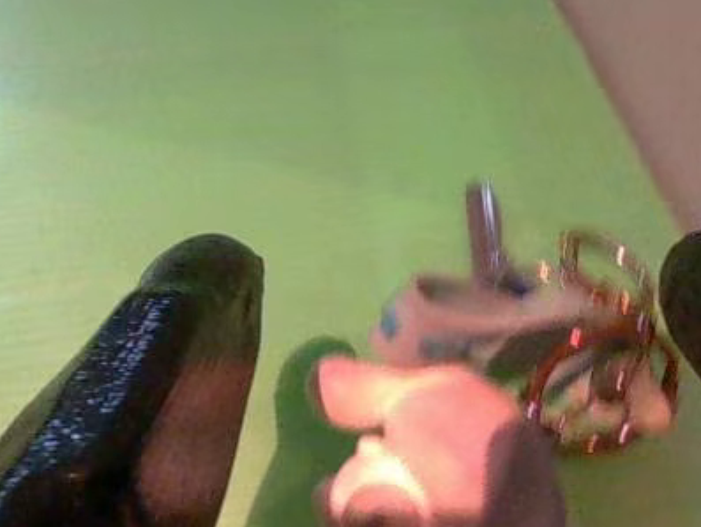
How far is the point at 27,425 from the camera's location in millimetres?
66

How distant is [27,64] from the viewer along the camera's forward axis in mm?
202

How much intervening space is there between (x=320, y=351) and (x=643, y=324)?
63 millimetres

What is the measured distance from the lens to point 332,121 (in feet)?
0.628

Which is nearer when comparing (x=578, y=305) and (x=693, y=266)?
(x=693, y=266)

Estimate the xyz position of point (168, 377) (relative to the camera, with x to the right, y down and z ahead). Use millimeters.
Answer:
(-17, 11, 69)

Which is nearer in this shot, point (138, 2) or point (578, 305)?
point (578, 305)

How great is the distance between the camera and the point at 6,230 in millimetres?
164

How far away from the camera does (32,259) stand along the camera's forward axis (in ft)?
0.522

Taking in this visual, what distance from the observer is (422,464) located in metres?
0.105

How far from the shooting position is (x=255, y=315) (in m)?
0.100

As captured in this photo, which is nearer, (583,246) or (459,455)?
(459,455)

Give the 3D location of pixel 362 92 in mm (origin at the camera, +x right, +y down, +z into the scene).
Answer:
(4, -48, 199)

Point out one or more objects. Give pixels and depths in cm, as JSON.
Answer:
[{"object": "pink charm", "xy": [451, 469], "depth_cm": 10.4}]

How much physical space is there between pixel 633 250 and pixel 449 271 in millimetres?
47

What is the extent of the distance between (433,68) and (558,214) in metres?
0.063

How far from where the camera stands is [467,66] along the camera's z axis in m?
0.209

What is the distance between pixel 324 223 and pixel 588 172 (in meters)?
0.073
